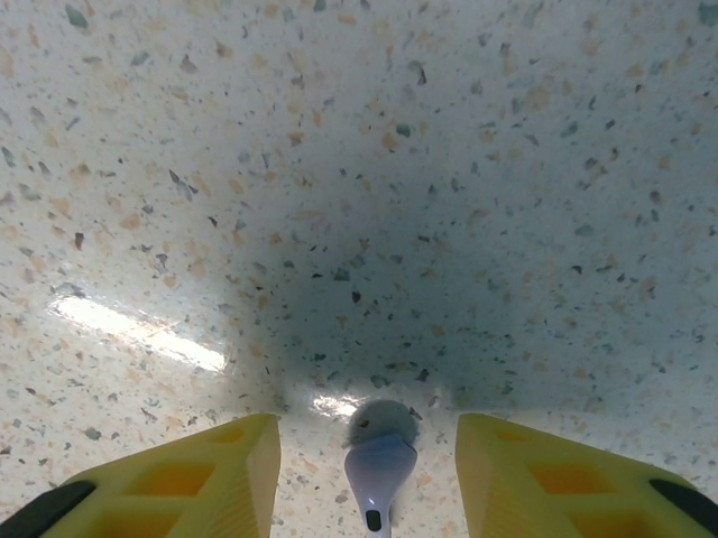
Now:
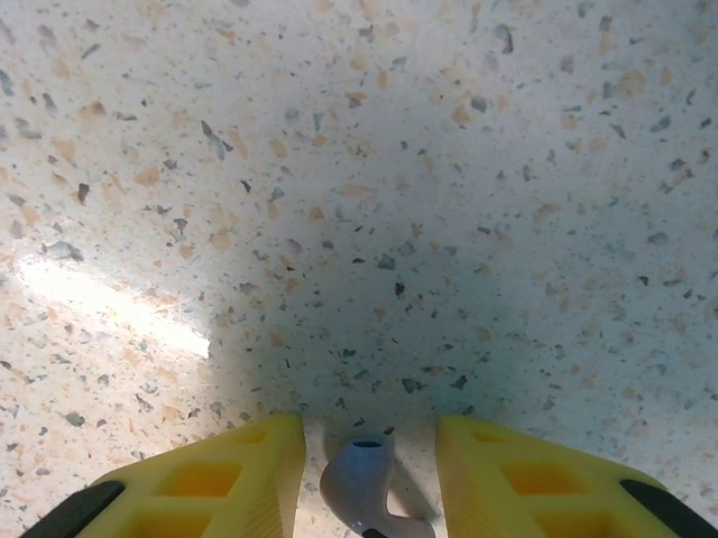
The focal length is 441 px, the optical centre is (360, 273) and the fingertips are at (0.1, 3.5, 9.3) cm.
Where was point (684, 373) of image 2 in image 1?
[630, 351]
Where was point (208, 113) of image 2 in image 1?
[173, 163]
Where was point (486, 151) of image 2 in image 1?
[416, 170]
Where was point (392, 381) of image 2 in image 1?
[361, 379]
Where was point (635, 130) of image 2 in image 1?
[547, 137]
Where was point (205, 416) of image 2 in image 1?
[203, 422]
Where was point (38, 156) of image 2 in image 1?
[40, 213]
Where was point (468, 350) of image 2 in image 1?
[425, 346]
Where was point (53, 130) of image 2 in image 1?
[49, 191]
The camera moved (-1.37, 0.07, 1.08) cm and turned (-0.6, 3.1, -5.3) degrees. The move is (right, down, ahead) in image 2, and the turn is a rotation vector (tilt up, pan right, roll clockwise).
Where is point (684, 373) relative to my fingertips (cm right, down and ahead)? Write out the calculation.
Same point in image 1: (630, 351)
Lens distortion: small
Without the rotation = (630, 351) rotated by (0.6, -3.1, 5.3) degrees = (590, 367)
Shift in x = 590 - 684 = -94 px
Pixels from centre = 590 - 360 = 230 px
Depth = (focal length * move right - pixels from centre * move ahead) / shift = (441 * (-1.37) - 230 * 1.08) / (-94) = (-604.17 - 248.4) / (-94) = -852.57 / (-94) = 9.1 cm
Right of the camera ~ 6.8 cm
Down from the camera ~ 2.1 cm
Offset = (right, down, depth) - fingertips = (6.8, 2.1, 9.1) - (0.1, 3.5, 9.3) = (6.7, -1.4, -0.2) cm
Would closing now pinch that exact spot? no
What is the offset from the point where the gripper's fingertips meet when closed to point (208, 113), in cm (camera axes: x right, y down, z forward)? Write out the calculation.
Same point in image 1: (173, 163)
Lens distortion: small
Without the rotation = (173, 163) rotated by (0.6, -3.1, 5.3) degrees = (155, 137)
Shift in x = 155 - 208 = -53 px
Pixels from centre = 155 - 360 = -205 px
Depth = (focal length * move right - pixels from centre * move ahead) / shift = (441 * (-1.37) - (-205) * 1.08) / (-53) = (-604.17 - (-221.4)) / (-53) = -382.77 / (-53) = 7.2 cm
Right of the camera = (x - centre x) * depth / focal length = (208 - 360) * 7.2 / 441 = -2.5 cm
Down from the camera = (y - centre y) * depth / focal length = (113 - 273) * 7.2 / 441 = -2.6 cm
Offset = (right, down, depth) - fingertips = (-2.5, -2.6, 7.2) - (0.1, 3.5, 9.3) = (-2.6, -6.1, -2.1) cm
Would closing now pinch that exact spot? no
